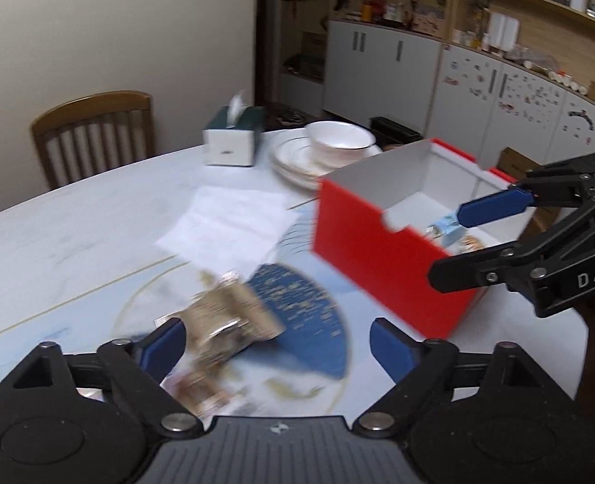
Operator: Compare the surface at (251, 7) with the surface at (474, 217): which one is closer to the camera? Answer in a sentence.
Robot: It looks like the surface at (474, 217) is nearer.
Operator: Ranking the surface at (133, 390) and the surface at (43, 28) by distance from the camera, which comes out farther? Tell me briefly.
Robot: Probably the surface at (43, 28).
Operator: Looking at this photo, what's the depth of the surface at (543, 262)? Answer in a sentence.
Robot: Its depth is about 11.1 cm.
